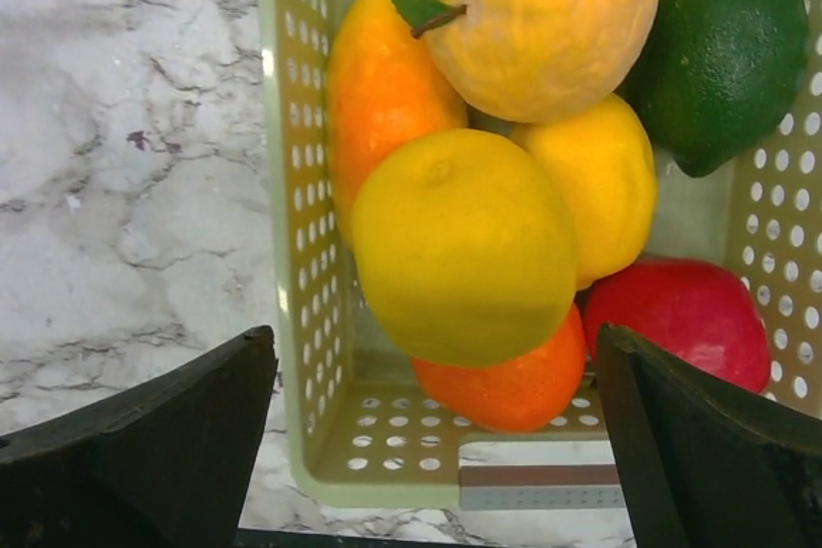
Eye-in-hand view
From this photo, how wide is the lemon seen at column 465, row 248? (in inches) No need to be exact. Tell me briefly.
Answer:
3 inches wide.
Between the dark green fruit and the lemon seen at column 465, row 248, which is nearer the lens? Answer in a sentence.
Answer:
The lemon is nearer.
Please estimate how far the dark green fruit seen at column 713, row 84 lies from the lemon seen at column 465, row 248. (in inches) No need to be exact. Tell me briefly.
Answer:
About 5 inches apart.
